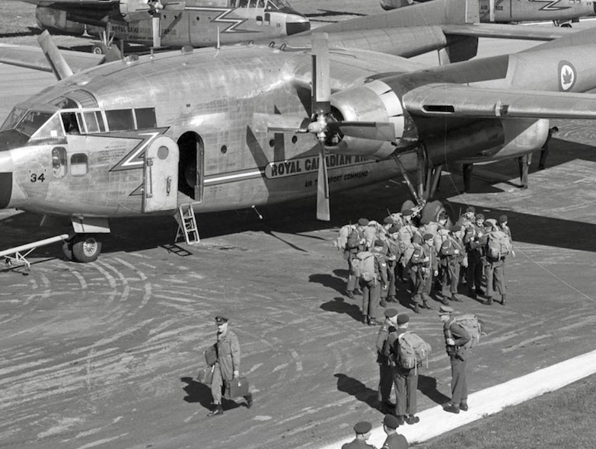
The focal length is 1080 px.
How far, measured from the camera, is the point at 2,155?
2059 cm

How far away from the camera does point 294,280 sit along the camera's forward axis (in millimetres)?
21823

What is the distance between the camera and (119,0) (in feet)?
169

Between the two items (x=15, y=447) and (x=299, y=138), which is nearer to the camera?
(x=15, y=447)

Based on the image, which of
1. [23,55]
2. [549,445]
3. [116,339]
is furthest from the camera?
[23,55]

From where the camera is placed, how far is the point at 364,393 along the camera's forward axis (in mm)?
16461

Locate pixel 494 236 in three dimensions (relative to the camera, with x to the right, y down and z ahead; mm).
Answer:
(3594, 214, 19792)

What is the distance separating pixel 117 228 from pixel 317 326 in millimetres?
8008

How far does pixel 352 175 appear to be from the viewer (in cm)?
2541

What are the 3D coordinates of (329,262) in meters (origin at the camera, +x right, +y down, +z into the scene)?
(0.66, 0.81, 23.07)

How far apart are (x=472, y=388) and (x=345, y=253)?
14.2ft

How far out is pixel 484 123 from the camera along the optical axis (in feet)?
83.0

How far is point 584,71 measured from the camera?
28.8 meters

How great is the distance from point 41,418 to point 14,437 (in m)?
0.64

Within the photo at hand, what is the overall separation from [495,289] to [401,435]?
8.90 meters

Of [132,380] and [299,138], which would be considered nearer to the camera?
[132,380]

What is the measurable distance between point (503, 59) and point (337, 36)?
4585 mm

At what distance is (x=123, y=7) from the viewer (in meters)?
51.3

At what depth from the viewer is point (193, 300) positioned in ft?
67.2

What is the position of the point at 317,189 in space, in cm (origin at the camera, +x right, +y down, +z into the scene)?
(43, -77, 2354)

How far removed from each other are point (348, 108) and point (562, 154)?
1281 centimetres

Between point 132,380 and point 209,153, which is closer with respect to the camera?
point 132,380

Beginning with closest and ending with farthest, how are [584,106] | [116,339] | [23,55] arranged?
[116,339]
[584,106]
[23,55]
